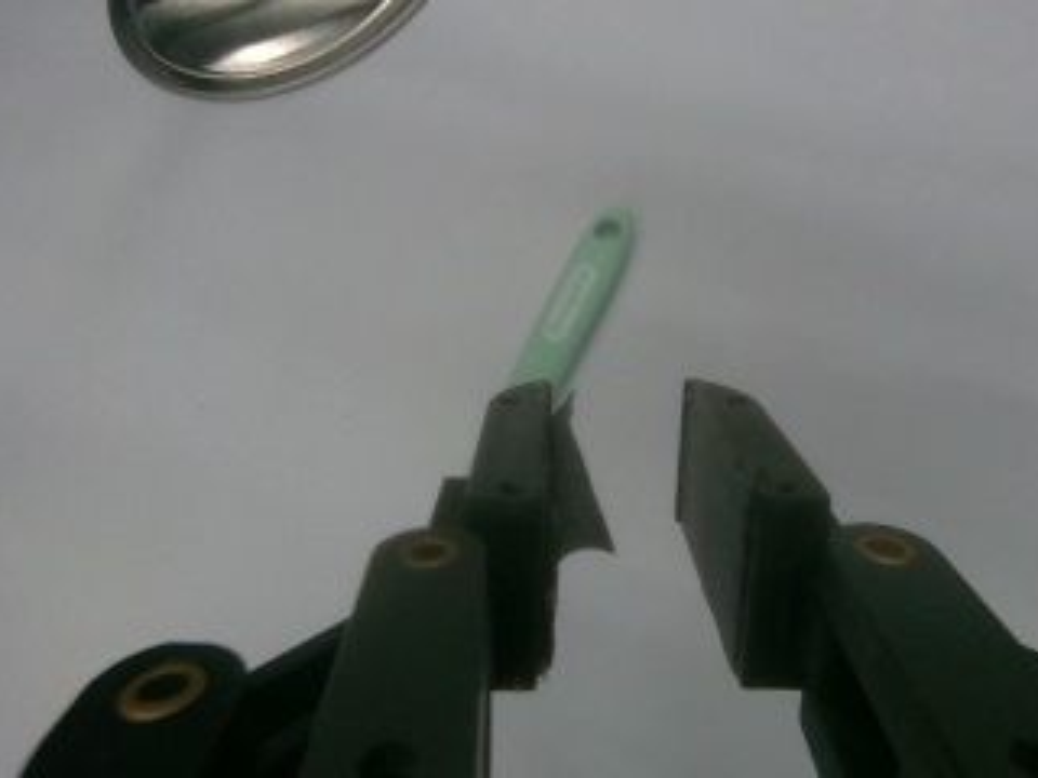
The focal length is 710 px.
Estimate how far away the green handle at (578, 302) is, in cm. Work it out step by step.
Real size: about 1.6 cm
Edges: (553, 289), (602, 314)
Size in pixels = sqrt((602 - 553)^2 + (314 - 289)^2) = 55 px
Depth = focal length * real size / size in pixels = 710 * 1.6 / 55 = 20.7 cm
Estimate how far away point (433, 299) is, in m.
0.22
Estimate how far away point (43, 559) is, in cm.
21.7
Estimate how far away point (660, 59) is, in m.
0.23
